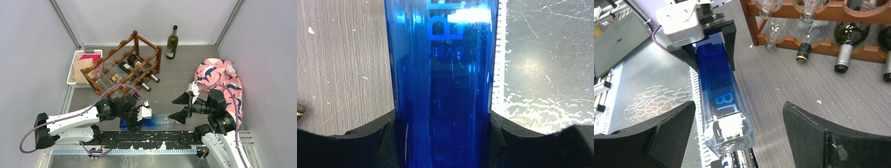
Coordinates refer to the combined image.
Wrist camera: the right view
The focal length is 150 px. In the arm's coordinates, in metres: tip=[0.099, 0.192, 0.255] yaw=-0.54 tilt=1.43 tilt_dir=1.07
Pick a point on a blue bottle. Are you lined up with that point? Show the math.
Blue bottle: pixel (720, 90)
Going straight down, the gripper lands at: (748, 119)
Gap right in the image ≈ -0.045 m
Gap up in the image ≈ 0.054 m
Image right, in the arm's axes = (cos(yaw), sin(yaw)) = (cos(-0.54), sin(-0.54)) = (0.858, -0.514)
Image up, in the arm's axes = (-sin(yaw), cos(yaw)) = (0.514, 0.858)
Move = gap right × image right + gap up × image up = -0.045 × (0.858, -0.514) + 0.054 × (0.514, 0.858) = (-0.011, 0.069) m
Target = tip + move = (0.099, 0.192) + (-0.011, 0.069) = (0.088, 0.261) m
Distance to move = √((-0.011)² + 0.069²) = 0.070 m
Lined up (within 0.02 m)? 0.070 ≥ 0.02, so no
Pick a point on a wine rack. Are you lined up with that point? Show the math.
Wine rack: pixel (818, 45)
Going straight down, the gripper lands at: (748, 119)
Gap right in the image ≈ 0.163 m
Gap up in the image ≈ 0.238 m
Image right, in the arm's axes = (cos(yaw), sin(yaw)) = (cos(-0.54), sin(-0.54)) = (0.858, -0.514)
Image up, in the arm's axes = (-sin(yaw), cos(yaw)) = (0.514, 0.858)
Move = gap right × image right + gap up × image up = 0.163 × (0.858, -0.514) + 0.238 × (0.514, 0.858) = (0.262, 0.120) m
Target = tip + move = (0.099, 0.192) + (0.262, 0.120) = (0.361, 0.312) m
Distance to move = √(0.262² + 0.120²) = 0.288 m
Lined up (within 0.02 m)? 0.288 ≥ 0.02, so no
